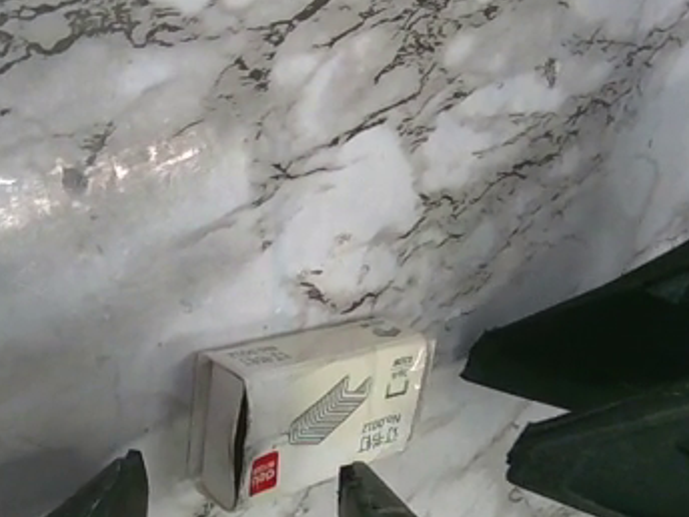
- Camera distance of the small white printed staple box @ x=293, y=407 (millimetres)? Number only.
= 160
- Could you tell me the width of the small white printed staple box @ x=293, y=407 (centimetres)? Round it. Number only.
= 3
